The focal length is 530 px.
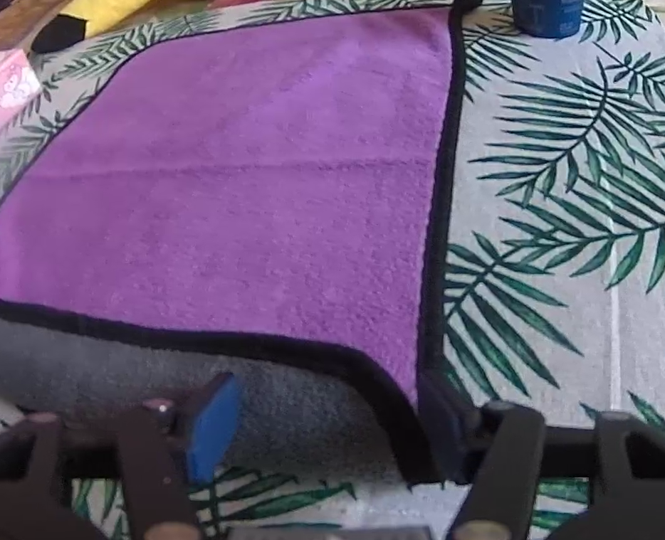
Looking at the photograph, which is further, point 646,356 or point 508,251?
point 508,251

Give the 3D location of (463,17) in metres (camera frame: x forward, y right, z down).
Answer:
(0.347, 0.097, -0.185)

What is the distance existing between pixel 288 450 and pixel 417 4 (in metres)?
0.355

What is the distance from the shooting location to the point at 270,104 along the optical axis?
30.2 cm

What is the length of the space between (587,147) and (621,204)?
0.042 m

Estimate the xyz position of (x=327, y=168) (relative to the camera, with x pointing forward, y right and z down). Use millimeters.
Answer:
(255, -3, -50)

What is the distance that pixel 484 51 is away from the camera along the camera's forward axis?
31.0cm

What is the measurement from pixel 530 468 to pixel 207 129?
0.280 meters

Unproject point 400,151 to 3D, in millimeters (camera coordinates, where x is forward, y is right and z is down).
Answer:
(250, 33, -57)

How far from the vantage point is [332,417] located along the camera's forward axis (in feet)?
0.484

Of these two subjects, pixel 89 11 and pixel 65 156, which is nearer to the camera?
pixel 65 156

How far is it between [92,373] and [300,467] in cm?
8.1

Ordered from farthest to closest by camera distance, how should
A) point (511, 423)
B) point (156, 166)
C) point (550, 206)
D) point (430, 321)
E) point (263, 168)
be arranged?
point (156, 166) > point (263, 168) > point (550, 206) > point (430, 321) > point (511, 423)

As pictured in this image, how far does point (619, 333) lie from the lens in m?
0.170

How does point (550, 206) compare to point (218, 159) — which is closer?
point (550, 206)

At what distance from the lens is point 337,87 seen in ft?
0.987

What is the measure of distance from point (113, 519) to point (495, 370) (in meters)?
0.142

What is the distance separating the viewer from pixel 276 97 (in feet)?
1.000

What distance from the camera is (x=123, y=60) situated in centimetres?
43.5

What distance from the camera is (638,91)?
0.257m

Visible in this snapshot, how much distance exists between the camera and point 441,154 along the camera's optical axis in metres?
0.245

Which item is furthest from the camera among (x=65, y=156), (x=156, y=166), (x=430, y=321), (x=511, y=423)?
(x=65, y=156)

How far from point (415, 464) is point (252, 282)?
108 mm
